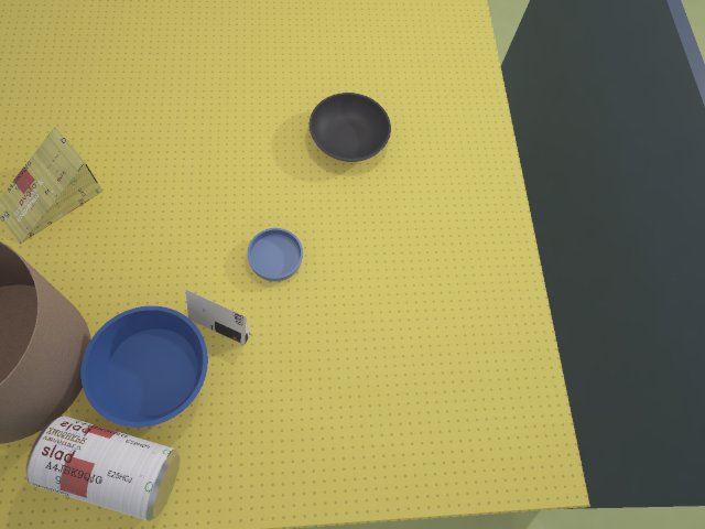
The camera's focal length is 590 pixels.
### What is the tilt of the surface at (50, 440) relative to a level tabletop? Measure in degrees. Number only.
15

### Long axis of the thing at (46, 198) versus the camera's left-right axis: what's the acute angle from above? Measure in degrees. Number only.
42

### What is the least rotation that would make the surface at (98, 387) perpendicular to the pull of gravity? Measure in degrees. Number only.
70

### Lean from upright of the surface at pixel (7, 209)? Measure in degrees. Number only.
60

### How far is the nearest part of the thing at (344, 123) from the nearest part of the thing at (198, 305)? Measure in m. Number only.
0.235

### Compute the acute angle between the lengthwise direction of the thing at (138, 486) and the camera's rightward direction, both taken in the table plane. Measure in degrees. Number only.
15

